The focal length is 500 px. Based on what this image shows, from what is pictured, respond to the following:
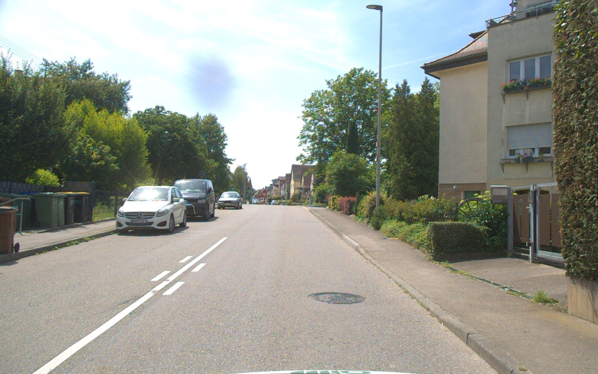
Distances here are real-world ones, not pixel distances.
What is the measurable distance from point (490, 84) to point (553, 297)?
68.0ft

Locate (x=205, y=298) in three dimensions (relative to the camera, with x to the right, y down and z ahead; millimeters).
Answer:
(-1373, 1517, 6986)

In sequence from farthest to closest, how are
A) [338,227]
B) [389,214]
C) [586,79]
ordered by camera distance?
[338,227] → [389,214] → [586,79]

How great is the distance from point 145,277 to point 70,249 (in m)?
4.90

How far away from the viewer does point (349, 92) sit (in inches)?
2390

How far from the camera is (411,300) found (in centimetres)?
694

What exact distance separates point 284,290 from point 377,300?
1.43 meters

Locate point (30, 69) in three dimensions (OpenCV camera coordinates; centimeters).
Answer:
(-999, -399, 1835)

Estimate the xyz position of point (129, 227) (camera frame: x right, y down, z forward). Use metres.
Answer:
(-5.72, 1.37, 16.48)

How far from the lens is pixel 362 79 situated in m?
61.6

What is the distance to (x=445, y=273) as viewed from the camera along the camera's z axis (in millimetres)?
9219

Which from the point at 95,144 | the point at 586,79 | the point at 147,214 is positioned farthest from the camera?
the point at 95,144

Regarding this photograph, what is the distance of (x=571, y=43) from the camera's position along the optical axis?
5529mm

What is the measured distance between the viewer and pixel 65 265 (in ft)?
31.9

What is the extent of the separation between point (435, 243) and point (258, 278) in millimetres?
4969

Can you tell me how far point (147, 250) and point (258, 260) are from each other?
10.6 ft

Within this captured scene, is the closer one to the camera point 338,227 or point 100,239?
point 100,239

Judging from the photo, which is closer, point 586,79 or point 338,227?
point 586,79

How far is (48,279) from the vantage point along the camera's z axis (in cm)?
816

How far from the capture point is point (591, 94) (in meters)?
5.15

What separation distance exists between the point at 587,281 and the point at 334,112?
6222cm

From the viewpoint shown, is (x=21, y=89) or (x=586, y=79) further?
(x=21, y=89)

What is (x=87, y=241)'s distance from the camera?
14203mm
